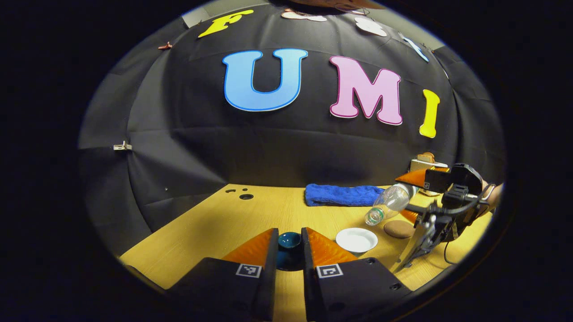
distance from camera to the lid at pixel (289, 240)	12 cm
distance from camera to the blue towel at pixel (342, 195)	49 cm
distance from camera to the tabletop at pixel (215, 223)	31 cm
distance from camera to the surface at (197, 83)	42 cm
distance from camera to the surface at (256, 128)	50 cm
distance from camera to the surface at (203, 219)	32 cm
